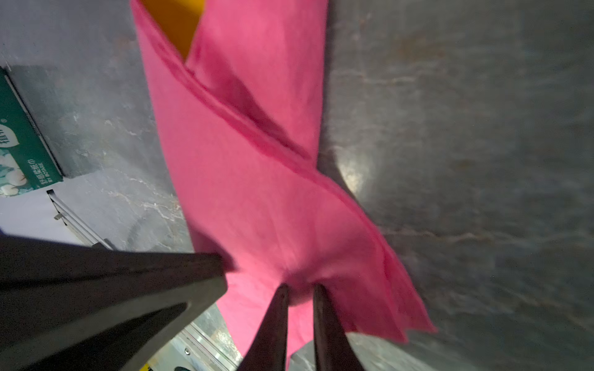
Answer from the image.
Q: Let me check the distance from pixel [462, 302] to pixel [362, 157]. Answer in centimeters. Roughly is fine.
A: Best guess: 5 cm.
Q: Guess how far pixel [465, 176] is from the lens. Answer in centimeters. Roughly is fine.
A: That's 5 cm.
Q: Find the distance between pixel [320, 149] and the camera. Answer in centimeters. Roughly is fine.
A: It's 7 cm away.
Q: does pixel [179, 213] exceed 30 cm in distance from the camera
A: no
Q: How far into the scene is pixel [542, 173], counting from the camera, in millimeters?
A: About 44 mm.
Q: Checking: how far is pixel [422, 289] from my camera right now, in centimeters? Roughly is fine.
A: Somewhere near 7 cm.
